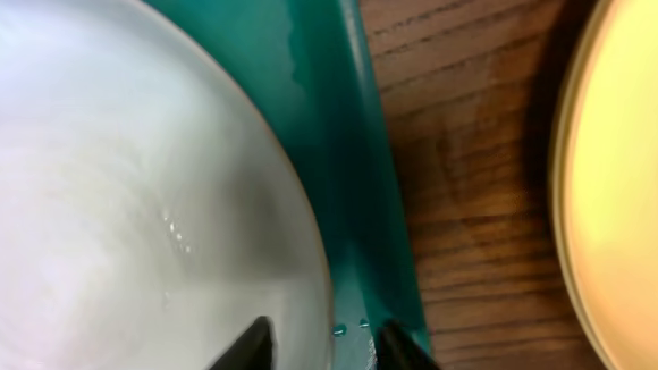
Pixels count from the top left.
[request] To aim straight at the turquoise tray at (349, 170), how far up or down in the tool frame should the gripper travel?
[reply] Up: 4 cm
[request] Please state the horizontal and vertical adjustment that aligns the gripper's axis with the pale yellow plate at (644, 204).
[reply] Right: 9 cm; up: 3 cm
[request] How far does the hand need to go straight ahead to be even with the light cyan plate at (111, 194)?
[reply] Approx. 3 cm
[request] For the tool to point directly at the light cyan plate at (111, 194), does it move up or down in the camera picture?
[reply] Up
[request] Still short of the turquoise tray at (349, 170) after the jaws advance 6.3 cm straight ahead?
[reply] No
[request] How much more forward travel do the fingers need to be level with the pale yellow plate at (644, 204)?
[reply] Approx. 2 cm
